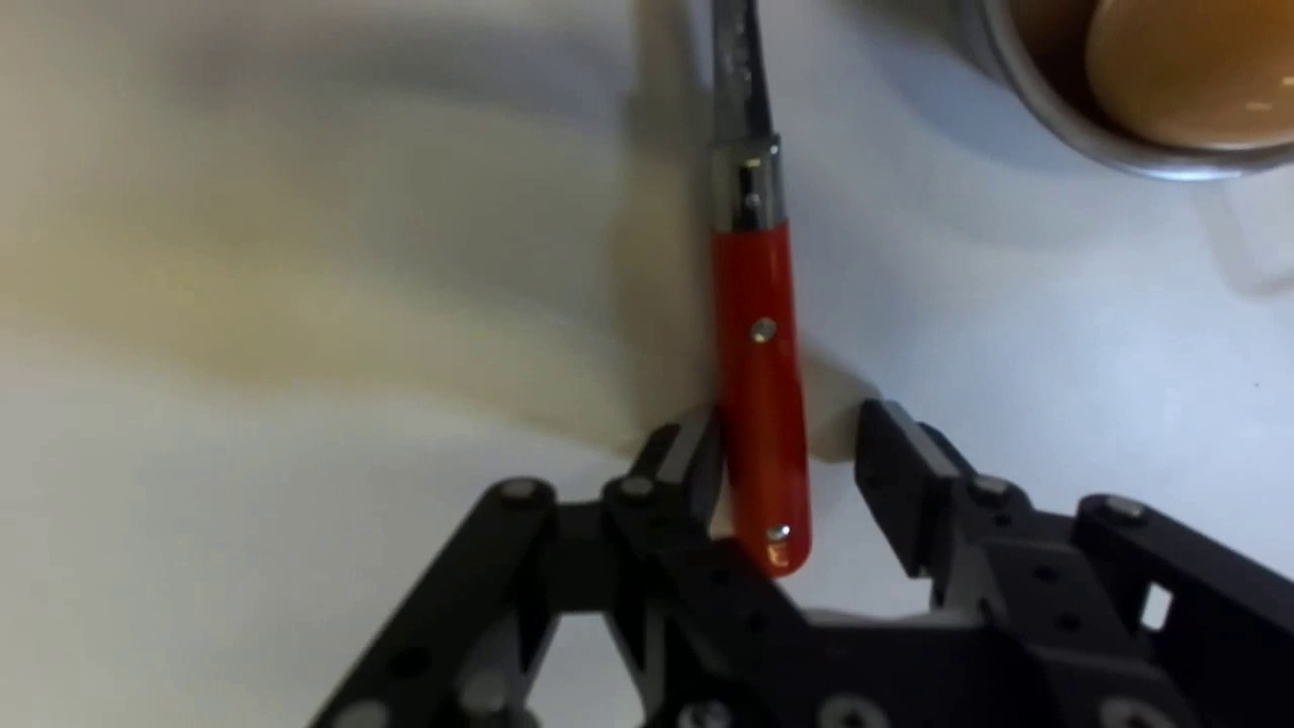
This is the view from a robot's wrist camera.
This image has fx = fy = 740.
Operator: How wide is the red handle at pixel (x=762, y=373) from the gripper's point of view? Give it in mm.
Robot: ~16 millimetres
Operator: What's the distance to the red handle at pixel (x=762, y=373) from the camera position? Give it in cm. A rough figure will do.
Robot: ~14 centimetres
